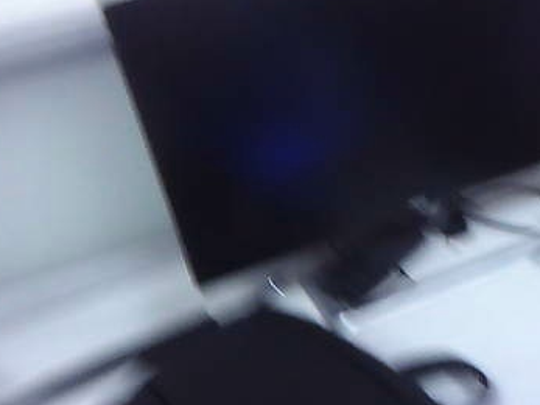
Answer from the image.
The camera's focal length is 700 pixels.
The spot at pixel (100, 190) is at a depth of 807 millimetres.
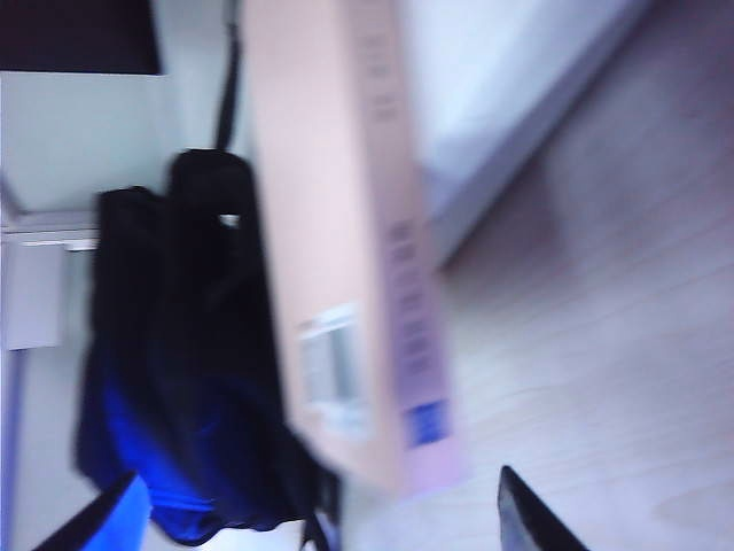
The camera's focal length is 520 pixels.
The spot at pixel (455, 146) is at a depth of 116 millimetres.
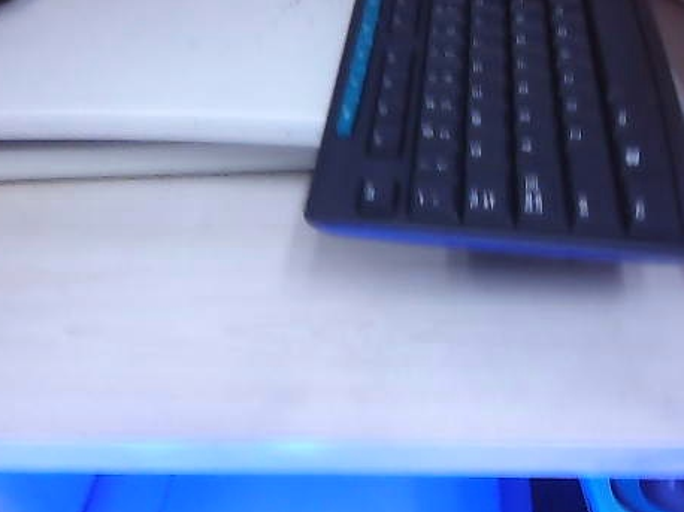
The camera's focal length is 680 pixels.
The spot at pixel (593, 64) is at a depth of 297 millimetres.
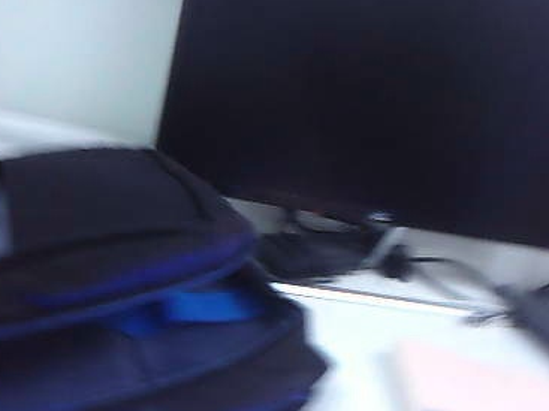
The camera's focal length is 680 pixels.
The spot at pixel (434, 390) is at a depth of 546 millimetres.
